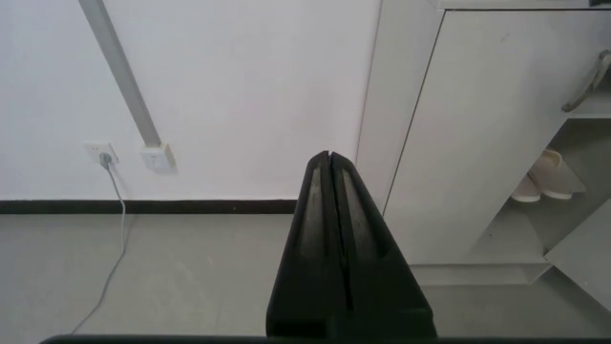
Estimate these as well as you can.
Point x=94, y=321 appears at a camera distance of 33.1 inches.
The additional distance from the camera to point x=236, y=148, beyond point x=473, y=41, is 19.5 inches.
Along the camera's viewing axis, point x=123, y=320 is 33.0 inches out.
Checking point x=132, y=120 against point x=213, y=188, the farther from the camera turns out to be point x=213, y=188.
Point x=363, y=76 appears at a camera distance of 28.3 inches.
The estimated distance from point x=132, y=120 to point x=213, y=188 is 11.7 inches.
